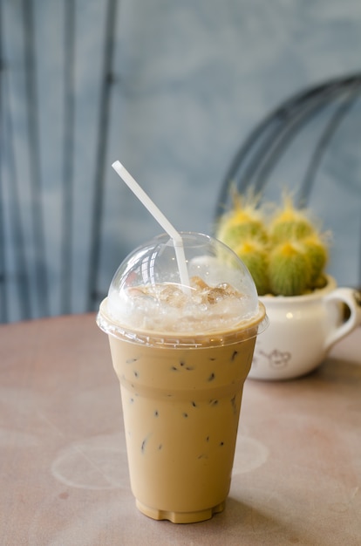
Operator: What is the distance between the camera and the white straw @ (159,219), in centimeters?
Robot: About 57.5 cm from the camera.
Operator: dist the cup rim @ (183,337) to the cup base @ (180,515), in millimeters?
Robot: ~117 mm
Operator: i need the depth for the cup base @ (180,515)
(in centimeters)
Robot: The cup base @ (180,515) sits about 57.2 cm away.
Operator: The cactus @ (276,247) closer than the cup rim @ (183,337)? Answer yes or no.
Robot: No.
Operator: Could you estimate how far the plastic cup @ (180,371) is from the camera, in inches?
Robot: The depth is 21.4 in.
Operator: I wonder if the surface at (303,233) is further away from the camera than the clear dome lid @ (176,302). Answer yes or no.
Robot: Yes.
